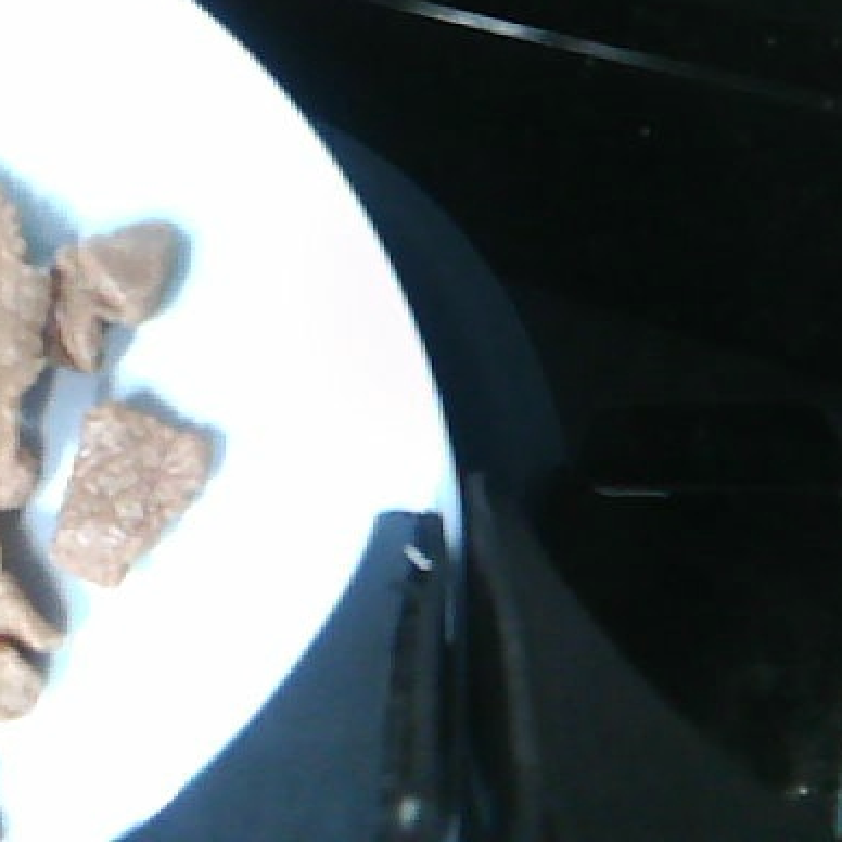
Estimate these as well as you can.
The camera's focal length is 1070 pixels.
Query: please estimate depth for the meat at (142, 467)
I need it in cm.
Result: 15.1 centimetres
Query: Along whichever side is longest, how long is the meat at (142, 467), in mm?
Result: 25 millimetres
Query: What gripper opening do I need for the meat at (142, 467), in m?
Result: 0.016 metres
